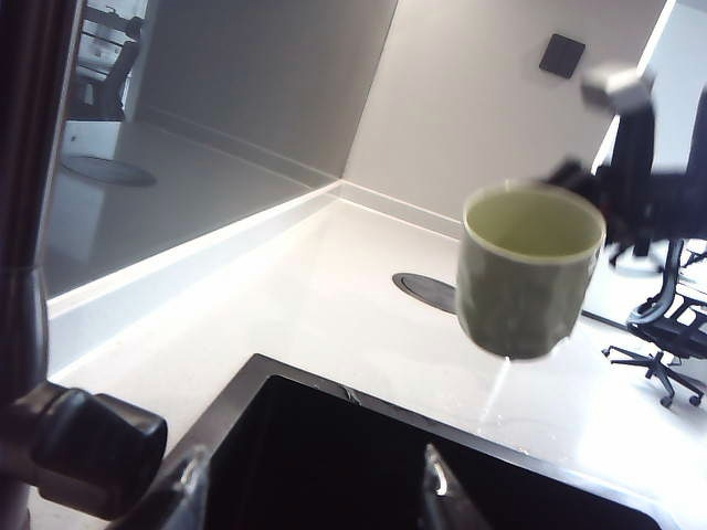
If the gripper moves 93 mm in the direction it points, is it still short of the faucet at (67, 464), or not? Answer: nope
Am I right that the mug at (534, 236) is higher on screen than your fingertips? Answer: yep
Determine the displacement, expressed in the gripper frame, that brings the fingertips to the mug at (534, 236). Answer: 133 mm to the right, 81 mm down and 271 mm forward
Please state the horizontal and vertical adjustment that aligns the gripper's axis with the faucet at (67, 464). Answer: 102 mm to the left and 77 mm down
